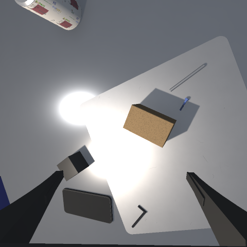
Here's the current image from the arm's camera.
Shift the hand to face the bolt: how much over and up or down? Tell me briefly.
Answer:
Move the gripper 112 mm to the right and 13 mm up.
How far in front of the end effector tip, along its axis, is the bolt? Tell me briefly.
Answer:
222 mm more.
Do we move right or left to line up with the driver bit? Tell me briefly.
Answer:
Right, no doubt.
